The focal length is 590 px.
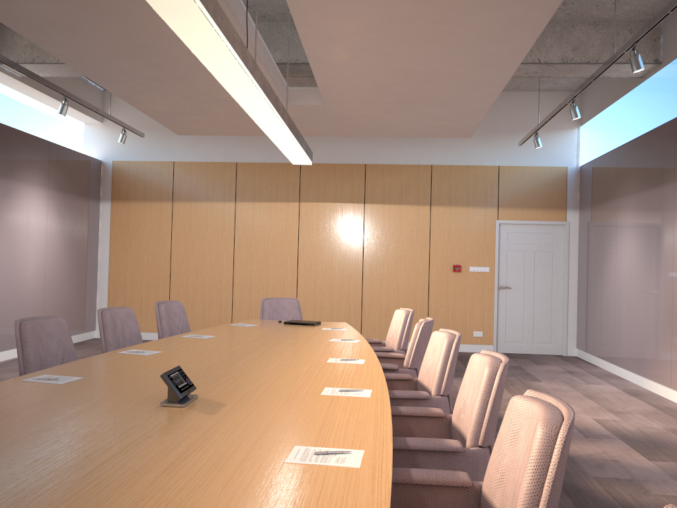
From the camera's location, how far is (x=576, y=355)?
9.38 meters

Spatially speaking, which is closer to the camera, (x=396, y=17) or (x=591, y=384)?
(x=396, y=17)

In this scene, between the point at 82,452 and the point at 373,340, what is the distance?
417 cm

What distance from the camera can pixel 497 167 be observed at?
954 cm

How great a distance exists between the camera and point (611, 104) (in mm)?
8200

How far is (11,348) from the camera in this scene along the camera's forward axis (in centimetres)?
776

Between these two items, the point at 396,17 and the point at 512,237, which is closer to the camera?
the point at 396,17

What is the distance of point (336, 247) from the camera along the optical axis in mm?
9718

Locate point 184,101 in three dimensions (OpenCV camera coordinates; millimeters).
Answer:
(-1685, -1663, 6400)

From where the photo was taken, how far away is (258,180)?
9842mm

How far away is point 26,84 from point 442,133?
564 centimetres

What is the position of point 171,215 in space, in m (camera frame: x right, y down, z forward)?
(-2.83, -0.66, 9.95)

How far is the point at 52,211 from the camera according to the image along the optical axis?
8.63 meters

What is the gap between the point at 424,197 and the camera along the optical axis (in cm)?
962

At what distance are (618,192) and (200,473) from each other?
757cm

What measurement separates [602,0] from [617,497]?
16.8 ft

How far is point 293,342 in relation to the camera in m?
4.54

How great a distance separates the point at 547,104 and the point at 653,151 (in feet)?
9.66

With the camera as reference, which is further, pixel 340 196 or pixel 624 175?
pixel 340 196

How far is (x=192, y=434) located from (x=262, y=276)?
25.6 ft

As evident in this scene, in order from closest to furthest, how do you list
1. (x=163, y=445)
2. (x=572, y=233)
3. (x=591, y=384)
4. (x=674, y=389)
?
1. (x=163, y=445)
2. (x=674, y=389)
3. (x=591, y=384)
4. (x=572, y=233)

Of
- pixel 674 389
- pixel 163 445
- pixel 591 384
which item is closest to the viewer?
pixel 163 445

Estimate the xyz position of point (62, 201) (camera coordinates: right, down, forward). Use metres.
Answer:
(-4.18, -0.80, 8.88)
